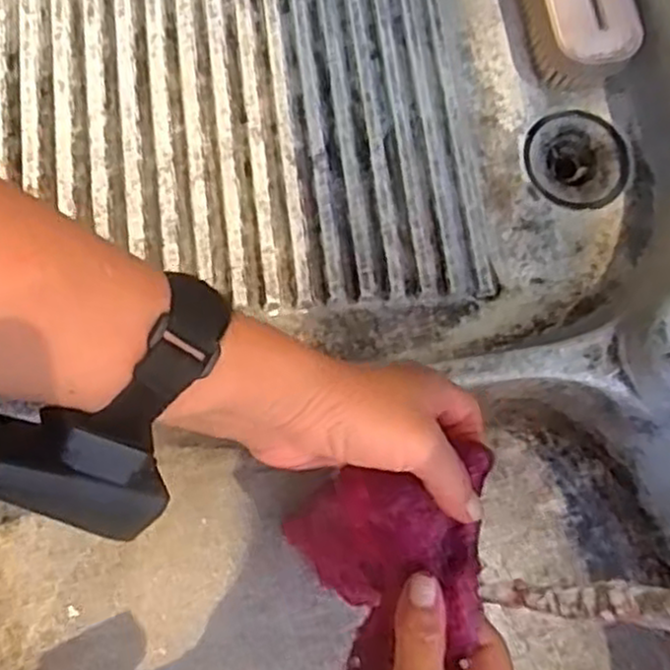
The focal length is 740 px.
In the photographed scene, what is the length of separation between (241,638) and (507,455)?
0.23m

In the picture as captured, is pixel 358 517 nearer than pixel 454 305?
Yes

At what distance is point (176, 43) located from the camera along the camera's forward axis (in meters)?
0.44

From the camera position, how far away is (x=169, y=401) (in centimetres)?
27.3

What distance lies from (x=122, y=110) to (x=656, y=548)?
444 millimetres

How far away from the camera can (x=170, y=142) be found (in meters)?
0.43

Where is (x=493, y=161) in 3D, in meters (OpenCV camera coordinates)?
(0.103, -0.114, 0.486)

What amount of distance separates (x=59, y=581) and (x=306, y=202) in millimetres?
309

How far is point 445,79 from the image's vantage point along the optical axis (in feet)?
1.60

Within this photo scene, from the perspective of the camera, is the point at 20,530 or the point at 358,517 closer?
the point at 358,517

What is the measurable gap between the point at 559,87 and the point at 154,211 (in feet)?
0.94

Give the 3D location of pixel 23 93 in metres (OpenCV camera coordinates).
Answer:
(-0.183, -0.142, 0.414)

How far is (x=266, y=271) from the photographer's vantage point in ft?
1.41

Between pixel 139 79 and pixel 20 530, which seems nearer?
pixel 139 79

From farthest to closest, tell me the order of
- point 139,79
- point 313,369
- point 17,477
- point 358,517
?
point 139,79 → point 358,517 → point 313,369 → point 17,477

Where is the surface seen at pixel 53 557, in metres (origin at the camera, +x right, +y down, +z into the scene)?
(-0.193, 0.152, 0.506)

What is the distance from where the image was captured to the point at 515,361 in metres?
0.43

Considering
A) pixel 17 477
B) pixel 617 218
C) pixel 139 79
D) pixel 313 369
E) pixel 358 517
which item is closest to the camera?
pixel 17 477

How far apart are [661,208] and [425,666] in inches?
12.49

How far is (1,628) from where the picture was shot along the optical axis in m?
0.49

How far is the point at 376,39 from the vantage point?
1.573ft

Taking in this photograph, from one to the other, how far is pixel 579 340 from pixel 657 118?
167 millimetres

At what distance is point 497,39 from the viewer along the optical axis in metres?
0.51
